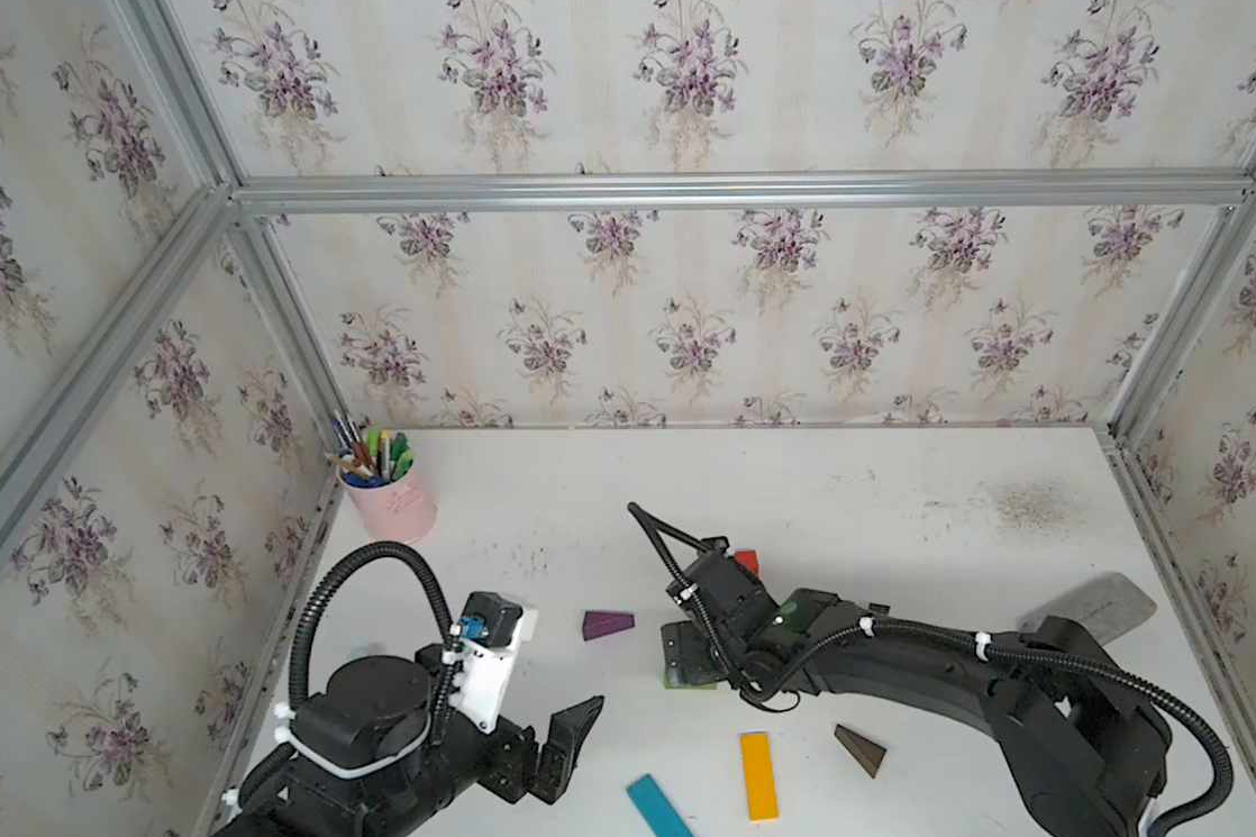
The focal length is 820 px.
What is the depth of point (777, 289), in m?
1.107
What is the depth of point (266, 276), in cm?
101.5
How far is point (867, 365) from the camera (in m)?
1.198
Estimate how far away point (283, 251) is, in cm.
102.6
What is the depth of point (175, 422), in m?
0.891
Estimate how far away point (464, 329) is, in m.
1.142
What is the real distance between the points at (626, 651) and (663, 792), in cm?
18.0
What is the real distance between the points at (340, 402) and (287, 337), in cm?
14.1
